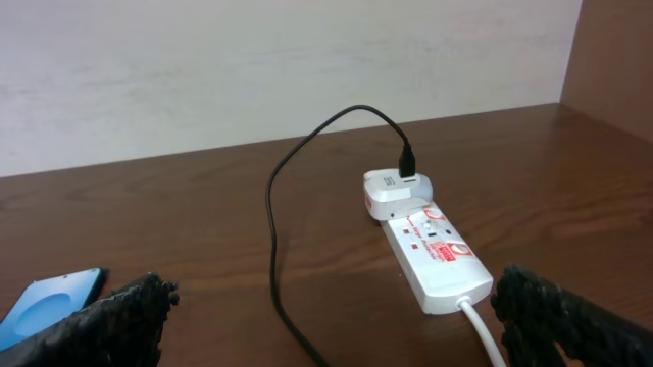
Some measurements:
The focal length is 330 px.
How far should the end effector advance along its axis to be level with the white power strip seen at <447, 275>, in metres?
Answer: 0.15 m more.
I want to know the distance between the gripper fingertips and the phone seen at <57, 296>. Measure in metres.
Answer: Looks like 0.36 m.
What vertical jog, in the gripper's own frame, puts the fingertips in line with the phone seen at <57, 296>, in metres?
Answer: The gripper should go 0.17 m down.
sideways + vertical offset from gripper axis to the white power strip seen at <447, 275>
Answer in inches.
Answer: Move 4 in right and 5 in down.
